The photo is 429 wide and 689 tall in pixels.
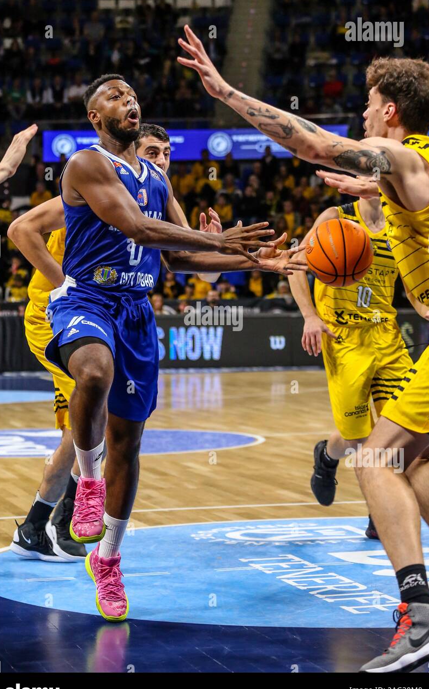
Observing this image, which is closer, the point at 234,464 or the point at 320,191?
the point at 234,464

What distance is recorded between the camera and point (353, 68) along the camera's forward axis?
2327 cm

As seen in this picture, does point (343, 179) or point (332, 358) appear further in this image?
point (332, 358)

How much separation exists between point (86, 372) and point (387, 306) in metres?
2.51

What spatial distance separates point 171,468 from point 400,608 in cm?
486

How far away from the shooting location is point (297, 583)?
5128 millimetres

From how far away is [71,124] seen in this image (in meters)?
21.2

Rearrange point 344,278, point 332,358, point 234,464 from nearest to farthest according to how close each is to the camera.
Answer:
point 344,278, point 332,358, point 234,464

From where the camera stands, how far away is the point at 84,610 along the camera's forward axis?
4.68 m

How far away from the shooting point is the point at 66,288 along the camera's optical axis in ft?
15.3

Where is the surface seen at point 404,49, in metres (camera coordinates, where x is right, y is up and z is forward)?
(4.26, 6.62, 22.93)

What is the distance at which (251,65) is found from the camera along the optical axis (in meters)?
23.6

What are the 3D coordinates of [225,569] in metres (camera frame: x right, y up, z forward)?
(0.06, -1.19, 5.39)

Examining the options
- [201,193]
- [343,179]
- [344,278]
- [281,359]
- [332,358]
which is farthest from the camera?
[201,193]

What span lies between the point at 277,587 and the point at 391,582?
1.89 ft

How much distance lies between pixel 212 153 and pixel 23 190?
411cm

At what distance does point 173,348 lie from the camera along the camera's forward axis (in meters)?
17.2

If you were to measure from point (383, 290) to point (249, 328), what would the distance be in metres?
11.3

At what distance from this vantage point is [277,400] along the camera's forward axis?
44.1 ft

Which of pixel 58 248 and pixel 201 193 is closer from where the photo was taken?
pixel 58 248

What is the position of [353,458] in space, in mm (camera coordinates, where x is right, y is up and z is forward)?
(608, -495, 4451)

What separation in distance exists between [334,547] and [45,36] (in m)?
20.3

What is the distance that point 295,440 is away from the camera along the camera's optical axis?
33.3 feet
